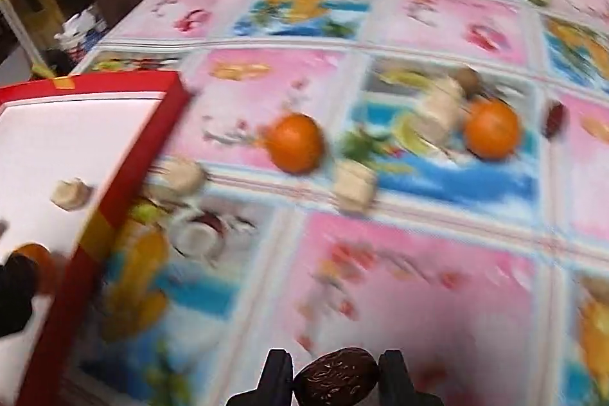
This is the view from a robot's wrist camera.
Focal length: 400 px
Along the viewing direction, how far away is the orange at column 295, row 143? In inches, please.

8.2 inches

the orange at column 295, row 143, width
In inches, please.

1.3 inches

